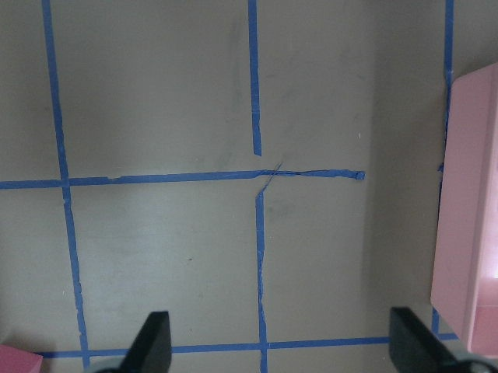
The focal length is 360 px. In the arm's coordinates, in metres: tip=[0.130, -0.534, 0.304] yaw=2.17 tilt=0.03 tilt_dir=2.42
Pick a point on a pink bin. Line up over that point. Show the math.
Pink bin: at (464, 297)
Where the gripper would land: (256, 209)
Error right in the image ~ 0.228 m
Error up in the image ~ -0.092 m
Image right, in the arm's axes = (cos(yaw), sin(yaw)) = (cos(2.17), sin(2.17)) = (-0.564, 0.826)
Image up, in the arm's axes = (-sin(yaw), cos(yaw)) = (-0.826, -0.564)
Move = error right * image right + error up * image up = 0.228 * (-0.564, 0.826) + (-0.092) * (-0.826, -0.564) = (-0.053, 0.240) m
New position = tip + move = (0.130, -0.534) + (-0.053, 0.240) = (0.077, -0.294) m
Distance to move = sqrt((-0.053)**2 + 0.240**2) = 0.246 m
Lined up before moving (within 0.02 m)? 0.246 >= 0.02, so no
